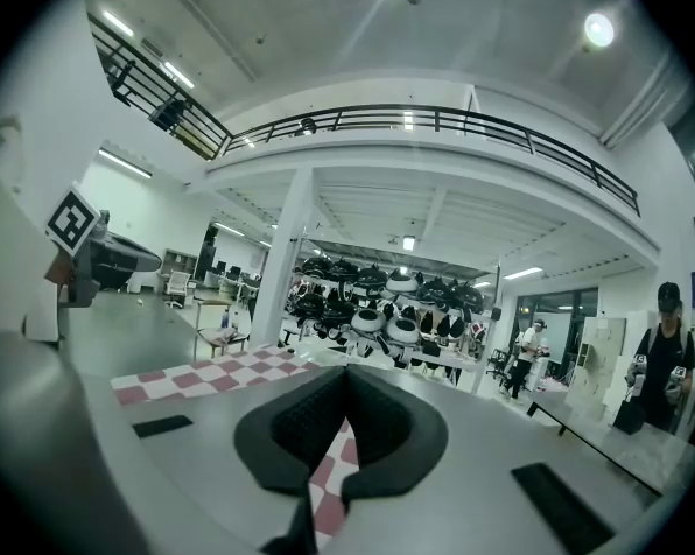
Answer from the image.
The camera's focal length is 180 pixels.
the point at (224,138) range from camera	2.6 meters.
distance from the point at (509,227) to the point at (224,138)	5.5 meters.
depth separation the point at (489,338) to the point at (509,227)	0.9 meters.
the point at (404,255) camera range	1.6 meters.
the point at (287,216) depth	1.7 meters.
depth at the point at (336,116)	2.2 meters.
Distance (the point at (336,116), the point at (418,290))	2.8 meters.
